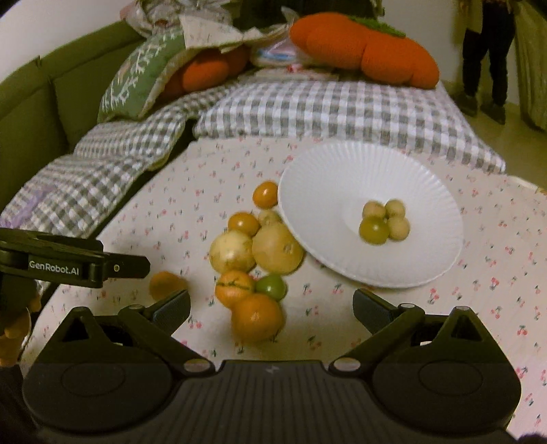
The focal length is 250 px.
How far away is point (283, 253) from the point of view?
235 millimetres

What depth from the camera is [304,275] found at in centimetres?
25.3

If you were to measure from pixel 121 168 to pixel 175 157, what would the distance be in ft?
0.385

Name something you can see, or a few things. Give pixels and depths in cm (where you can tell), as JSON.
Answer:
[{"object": "green fruit", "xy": [272, 287], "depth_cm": 22.9}, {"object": "white ribbed plate", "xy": [342, 178], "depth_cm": 30.5}, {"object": "person", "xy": [485, 51]}]

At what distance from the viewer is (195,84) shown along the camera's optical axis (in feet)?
1.867

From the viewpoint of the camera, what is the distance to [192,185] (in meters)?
0.401

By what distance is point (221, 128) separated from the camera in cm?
47.4

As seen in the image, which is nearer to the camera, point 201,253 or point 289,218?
point 289,218

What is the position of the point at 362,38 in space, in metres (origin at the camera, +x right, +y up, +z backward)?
(0.182, 0.389, -0.374)

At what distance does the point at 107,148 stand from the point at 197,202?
16.33 inches

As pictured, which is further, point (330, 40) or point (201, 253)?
point (330, 40)

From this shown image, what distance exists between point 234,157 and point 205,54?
37.8cm

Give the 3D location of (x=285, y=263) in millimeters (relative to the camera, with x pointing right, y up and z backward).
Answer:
(13, -29, -238)

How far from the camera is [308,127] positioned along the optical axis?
0.420 m

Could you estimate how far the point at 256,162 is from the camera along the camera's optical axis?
40.8 cm

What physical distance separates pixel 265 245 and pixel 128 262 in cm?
12.5

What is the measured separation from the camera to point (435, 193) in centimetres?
26.4
